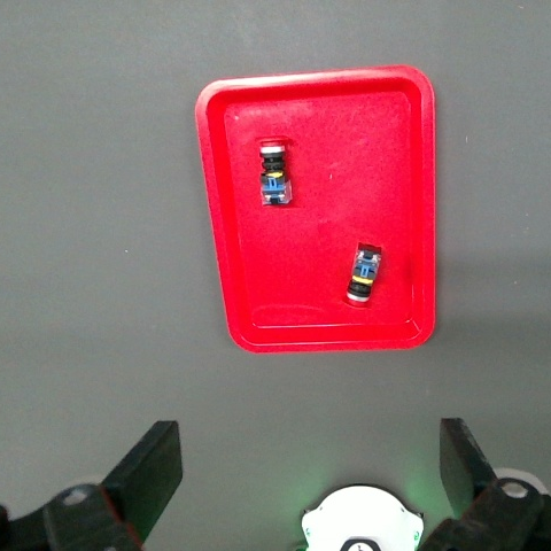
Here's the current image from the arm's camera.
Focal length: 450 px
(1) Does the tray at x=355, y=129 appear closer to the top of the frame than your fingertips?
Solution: yes
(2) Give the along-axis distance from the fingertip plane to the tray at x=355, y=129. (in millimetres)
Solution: 372 millimeters
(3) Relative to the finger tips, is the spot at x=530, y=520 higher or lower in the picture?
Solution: lower
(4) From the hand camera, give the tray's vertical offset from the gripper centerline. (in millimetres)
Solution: 206 millimeters up
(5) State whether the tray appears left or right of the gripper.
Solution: right
